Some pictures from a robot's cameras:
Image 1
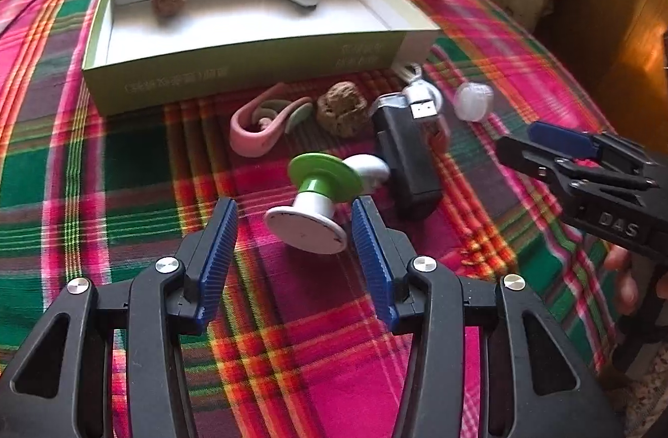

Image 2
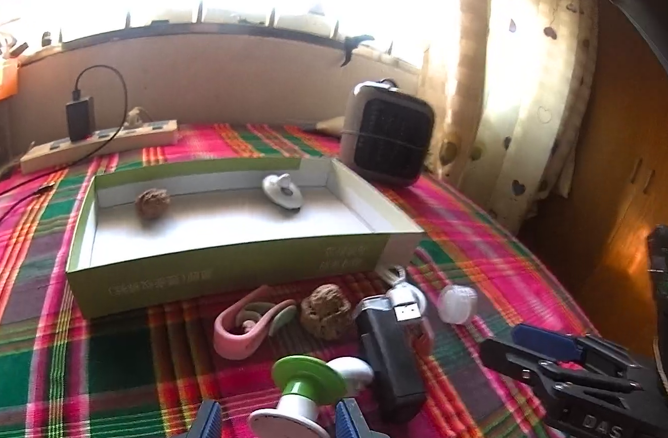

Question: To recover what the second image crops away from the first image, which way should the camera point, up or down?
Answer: down

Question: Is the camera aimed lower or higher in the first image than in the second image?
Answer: lower

